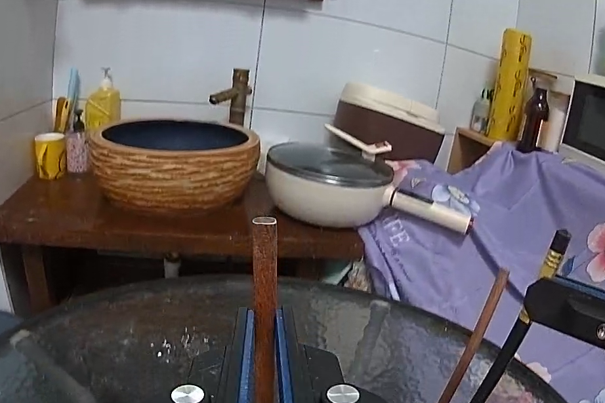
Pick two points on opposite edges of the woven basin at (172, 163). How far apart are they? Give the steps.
Real size ≈ 35.2 cm
Opposite edges: (90, 166), (256, 166)
Size in the image = 256 - 90 = 166 px
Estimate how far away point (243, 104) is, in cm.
105.6
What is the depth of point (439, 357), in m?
0.490
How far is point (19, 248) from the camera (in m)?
0.844
